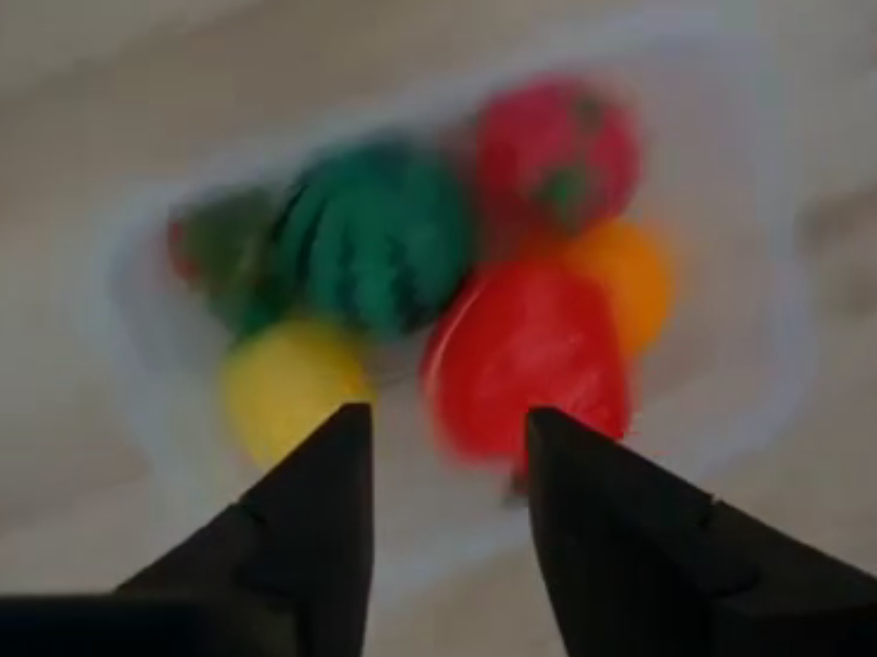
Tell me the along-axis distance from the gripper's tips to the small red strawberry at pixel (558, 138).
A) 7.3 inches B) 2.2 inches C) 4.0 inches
C)
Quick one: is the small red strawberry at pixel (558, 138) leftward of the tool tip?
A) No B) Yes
A)
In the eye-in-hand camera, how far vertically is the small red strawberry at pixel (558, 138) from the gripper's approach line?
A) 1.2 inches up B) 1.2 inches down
A)
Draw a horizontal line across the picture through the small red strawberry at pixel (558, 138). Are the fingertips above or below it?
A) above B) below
B)
